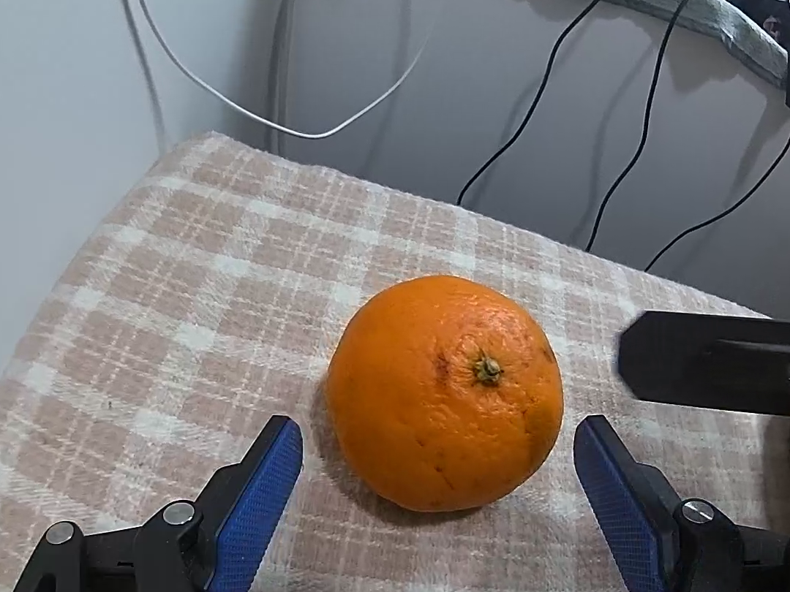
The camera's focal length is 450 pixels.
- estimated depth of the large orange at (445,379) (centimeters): 11.3
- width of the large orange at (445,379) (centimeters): 6.7
